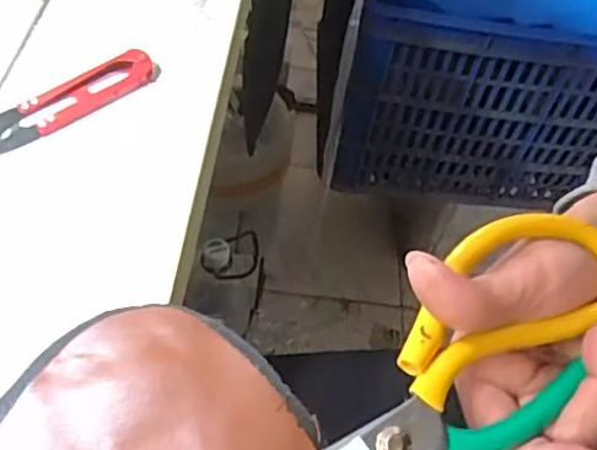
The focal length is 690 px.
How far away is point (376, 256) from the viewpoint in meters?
1.25

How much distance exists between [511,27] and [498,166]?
9.26 inches

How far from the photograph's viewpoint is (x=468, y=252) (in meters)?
0.27

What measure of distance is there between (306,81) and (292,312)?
0.62 meters

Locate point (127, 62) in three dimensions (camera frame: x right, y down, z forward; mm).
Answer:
(-88, -84, 349)

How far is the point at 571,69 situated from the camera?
0.74 meters

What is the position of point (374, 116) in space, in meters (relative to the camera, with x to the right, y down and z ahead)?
(0.091, -0.131, 0.832)

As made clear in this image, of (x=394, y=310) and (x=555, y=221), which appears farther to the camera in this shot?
(x=394, y=310)

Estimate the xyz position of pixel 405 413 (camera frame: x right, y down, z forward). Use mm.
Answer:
(37, 65, 240)

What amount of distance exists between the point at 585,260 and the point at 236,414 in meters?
0.14

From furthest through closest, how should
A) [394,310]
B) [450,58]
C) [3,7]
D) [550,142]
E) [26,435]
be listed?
[394,310] → [550,142] → [450,58] → [3,7] → [26,435]

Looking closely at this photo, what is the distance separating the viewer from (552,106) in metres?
0.80

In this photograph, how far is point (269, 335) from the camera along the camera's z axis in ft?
3.77

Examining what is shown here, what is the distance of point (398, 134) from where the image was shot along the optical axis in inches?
33.91

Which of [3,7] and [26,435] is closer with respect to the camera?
[26,435]

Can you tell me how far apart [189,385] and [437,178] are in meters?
0.73

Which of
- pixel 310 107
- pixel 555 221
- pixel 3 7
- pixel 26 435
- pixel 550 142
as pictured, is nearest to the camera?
pixel 26 435

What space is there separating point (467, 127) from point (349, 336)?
1.548 feet

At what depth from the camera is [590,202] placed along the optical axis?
314mm

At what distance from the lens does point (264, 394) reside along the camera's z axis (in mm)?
253

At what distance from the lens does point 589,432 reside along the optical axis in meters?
0.24

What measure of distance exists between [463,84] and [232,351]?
23.52 inches

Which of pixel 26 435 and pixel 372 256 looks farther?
pixel 372 256
